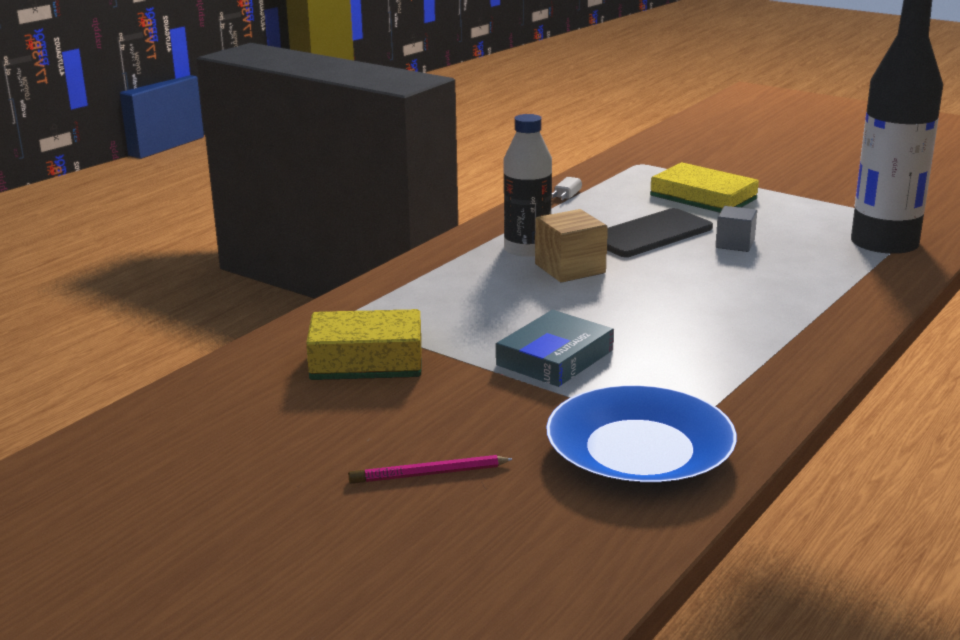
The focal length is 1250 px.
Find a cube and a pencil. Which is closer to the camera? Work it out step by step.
Cube: at (570, 245), depth ≈ 133.1 cm
Pencil: at (426, 468), depth ≈ 100.2 cm
Comparison: 100.2 < 133.1
Closer to the camera: pencil
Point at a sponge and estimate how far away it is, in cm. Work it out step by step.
Location: (703, 187)
Edges: (652, 176), (755, 199)
Apparent size = √((755 − 652)² + (199 − 176)²) = 106 px
True size ≈ 13.0 cm
Depth = focal length × true size / apparent size = 1250 × 13.0 / 106 = 153.3 cm
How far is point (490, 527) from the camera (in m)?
0.94
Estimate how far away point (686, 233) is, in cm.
145.1
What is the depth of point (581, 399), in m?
1.08
